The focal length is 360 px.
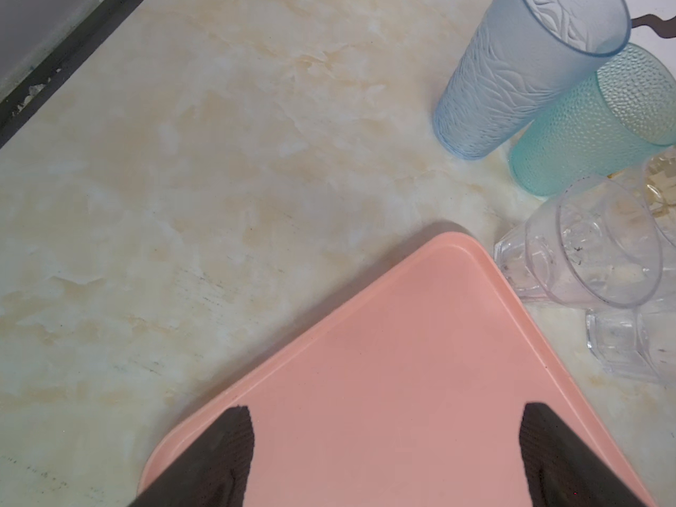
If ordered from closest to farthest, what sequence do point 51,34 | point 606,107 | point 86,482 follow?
point 606,107 < point 86,482 < point 51,34

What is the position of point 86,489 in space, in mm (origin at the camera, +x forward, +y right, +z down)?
(224, -134, 118)

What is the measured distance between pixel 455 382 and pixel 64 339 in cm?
25.3

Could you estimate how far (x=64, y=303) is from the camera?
0.241m

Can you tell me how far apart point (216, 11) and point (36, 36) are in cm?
14.6

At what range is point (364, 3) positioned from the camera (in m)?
0.331

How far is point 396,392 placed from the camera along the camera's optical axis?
257 millimetres

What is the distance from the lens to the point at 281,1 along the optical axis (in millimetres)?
315

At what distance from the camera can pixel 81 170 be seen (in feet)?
0.850

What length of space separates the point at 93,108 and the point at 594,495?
0.330m

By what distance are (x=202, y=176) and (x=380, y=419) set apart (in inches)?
8.06

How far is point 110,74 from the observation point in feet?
0.906

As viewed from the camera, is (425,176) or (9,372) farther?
(425,176)

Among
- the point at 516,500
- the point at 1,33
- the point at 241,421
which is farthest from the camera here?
the point at 1,33

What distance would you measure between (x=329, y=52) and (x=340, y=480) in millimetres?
313

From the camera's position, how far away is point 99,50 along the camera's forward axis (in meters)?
0.278

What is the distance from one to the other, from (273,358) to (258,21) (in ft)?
0.854

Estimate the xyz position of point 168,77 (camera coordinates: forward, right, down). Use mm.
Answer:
(282, -127, -127)

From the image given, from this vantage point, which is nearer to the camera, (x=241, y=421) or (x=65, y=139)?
(x=241, y=421)

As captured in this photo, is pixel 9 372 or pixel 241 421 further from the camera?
pixel 9 372

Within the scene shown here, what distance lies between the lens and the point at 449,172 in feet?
1.003

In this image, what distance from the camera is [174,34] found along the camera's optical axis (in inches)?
11.47

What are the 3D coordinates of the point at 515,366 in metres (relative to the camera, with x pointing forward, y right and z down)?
(0.274, 0.142, 0.083)
